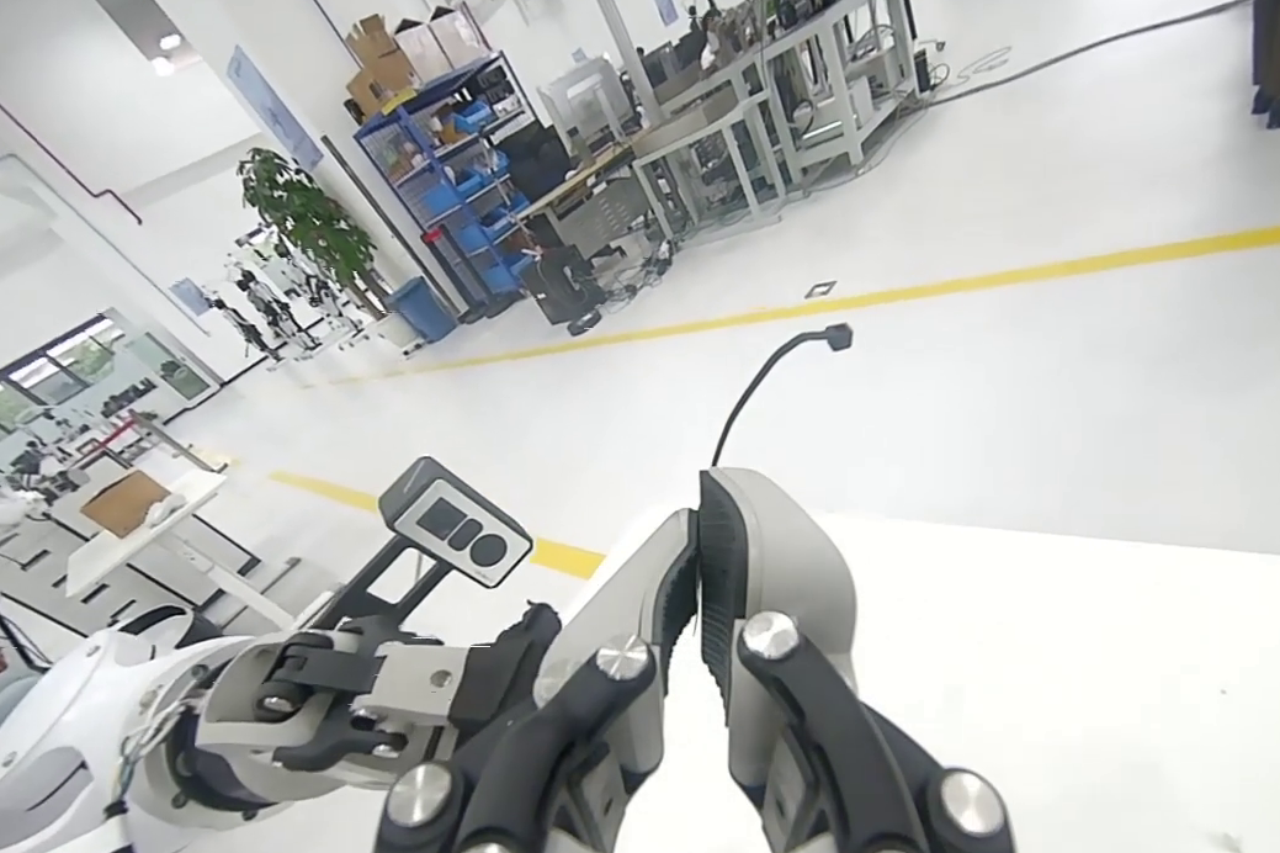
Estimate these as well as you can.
Q: Before I pick it up, is the plant wider than 1 foot?
A: Yes.
Q: In this picture, how far from the camera is the plant? Report lengths in feet. Just the number.
A: 14.2
